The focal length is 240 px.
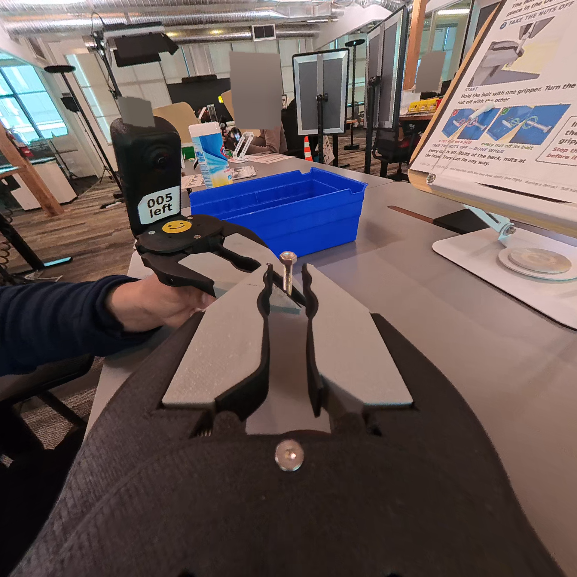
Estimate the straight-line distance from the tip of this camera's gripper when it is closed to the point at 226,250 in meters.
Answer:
0.074

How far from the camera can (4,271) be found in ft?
4.815

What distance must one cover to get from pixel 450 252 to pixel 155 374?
0.437 m

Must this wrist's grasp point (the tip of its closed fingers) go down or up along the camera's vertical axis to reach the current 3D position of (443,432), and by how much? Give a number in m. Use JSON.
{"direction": "down", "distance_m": 0.048}

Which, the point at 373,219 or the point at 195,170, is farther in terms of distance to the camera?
the point at 195,170

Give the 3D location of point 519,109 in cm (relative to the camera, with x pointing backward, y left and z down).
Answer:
(-25.7, -24.5, -19.0)

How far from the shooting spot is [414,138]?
249.1 centimetres

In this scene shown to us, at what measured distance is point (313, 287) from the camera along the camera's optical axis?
0.110 m

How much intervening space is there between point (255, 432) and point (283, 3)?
24.936 ft

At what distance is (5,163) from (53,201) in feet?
6.338

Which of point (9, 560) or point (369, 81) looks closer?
point (9, 560)

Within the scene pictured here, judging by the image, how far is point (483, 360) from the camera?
233mm

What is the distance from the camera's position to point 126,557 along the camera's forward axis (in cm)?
3.8

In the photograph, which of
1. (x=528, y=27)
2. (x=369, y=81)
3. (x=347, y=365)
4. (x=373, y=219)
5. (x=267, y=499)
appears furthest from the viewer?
(x=369, y=81)

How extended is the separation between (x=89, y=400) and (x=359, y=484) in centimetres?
150.5

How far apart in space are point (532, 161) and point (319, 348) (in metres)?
0.314

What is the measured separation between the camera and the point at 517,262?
329mm

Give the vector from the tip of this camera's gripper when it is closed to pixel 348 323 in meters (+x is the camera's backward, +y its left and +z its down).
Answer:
(0.063, -0.023, 0.027)

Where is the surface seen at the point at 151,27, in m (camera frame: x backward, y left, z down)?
(-1.126, 0.638, -1.213)

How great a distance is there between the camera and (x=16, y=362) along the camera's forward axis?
273 millimetres

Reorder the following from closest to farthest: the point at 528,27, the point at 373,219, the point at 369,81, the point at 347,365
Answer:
the point at 347,365 < the point at 528,27 < the point at 373,219 < the point at 369,81

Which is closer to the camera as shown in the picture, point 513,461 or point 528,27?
point 513,461

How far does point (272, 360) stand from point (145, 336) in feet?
0.569

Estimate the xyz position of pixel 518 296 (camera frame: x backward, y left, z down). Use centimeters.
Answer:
(-29.0, -27.5, 0.9)

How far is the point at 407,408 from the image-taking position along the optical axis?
6.3 cm

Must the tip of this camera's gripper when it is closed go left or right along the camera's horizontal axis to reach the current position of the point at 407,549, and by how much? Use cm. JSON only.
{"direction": "right", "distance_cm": 1.9}

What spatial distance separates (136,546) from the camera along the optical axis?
0.126 feet
